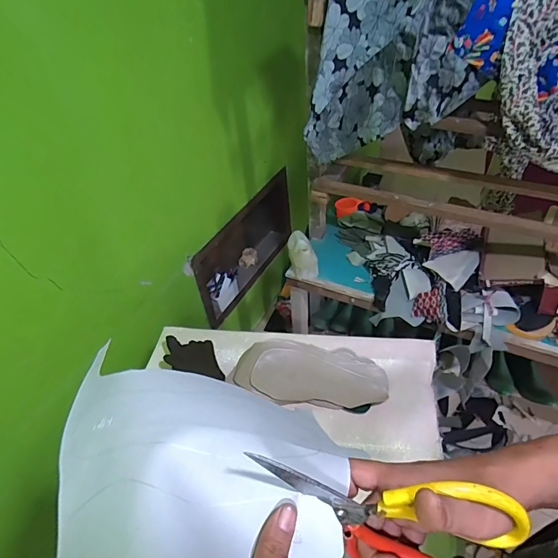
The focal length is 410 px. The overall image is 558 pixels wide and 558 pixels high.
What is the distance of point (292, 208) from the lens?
1.782 meters

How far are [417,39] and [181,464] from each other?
820 millimetres

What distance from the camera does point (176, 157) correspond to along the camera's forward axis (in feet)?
3.996

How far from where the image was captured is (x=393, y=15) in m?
0.768

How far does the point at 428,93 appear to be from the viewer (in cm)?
82.7

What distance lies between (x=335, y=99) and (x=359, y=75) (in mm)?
82

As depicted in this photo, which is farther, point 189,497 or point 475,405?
point 475,405

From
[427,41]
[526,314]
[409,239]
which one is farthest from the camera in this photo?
[409,239]

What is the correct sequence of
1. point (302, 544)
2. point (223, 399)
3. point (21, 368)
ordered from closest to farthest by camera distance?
1. point (302, 544)
2. point (223, 399)
3. point (21, 368)

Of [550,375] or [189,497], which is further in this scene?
[550,375]

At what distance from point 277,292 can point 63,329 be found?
1.058 m

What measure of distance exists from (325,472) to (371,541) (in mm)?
67

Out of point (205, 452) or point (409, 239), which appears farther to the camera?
point (409, 239)

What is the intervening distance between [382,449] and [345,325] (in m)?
0.739

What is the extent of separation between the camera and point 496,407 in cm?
146.8

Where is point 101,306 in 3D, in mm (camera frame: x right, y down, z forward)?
(-442, 69, 1024)

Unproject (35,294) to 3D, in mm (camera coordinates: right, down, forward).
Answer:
(-522, 33, 881)

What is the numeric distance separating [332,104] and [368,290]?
1.604ft

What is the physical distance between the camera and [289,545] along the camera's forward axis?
0.282m

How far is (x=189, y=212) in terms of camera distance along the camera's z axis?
1298 mm

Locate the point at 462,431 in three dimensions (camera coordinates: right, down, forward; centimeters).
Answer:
(62.7, 52.0, 139.8)

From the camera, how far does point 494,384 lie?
129.9cm

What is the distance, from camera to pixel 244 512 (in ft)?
0.976
